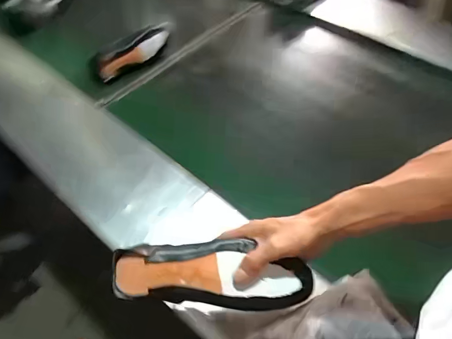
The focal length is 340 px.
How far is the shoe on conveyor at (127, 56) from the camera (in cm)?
102.7
